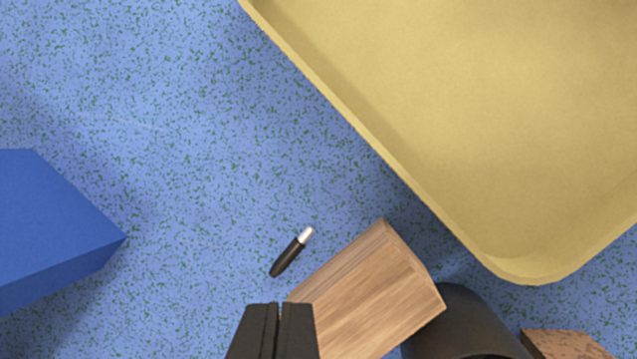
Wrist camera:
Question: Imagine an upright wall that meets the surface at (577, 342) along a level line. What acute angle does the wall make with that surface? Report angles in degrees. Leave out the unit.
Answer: 0

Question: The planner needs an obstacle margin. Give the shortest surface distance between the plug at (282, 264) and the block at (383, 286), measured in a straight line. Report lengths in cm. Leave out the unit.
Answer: 1.3

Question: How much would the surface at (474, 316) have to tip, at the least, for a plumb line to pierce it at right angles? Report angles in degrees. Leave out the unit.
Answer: 89

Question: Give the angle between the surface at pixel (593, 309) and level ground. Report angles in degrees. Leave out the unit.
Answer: 0

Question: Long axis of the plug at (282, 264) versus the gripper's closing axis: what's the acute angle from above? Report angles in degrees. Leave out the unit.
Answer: 50

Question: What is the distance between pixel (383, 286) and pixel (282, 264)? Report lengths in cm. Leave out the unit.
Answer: 7.8

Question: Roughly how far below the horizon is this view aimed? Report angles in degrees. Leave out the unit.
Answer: 82

